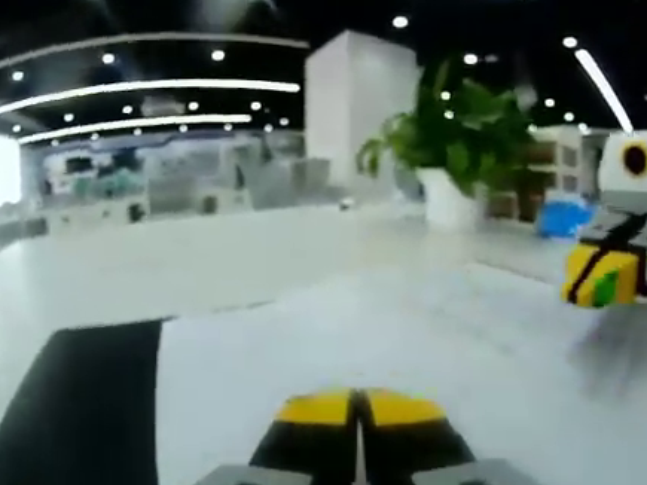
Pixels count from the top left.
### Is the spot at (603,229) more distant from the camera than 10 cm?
Yes.

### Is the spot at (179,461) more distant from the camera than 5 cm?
Yes.

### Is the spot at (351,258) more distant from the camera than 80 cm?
No.

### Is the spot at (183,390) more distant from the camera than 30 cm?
No.

